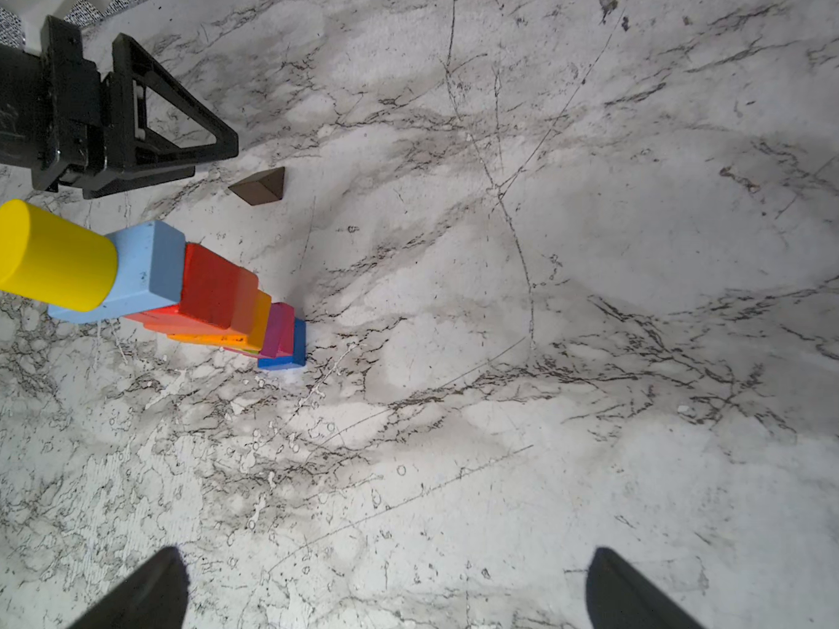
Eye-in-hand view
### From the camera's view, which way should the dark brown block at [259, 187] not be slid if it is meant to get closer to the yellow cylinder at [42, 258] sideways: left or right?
right

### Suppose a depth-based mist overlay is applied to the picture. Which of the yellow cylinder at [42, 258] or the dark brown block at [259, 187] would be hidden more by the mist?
the dark brown block

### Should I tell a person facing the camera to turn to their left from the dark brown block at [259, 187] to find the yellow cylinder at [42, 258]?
no

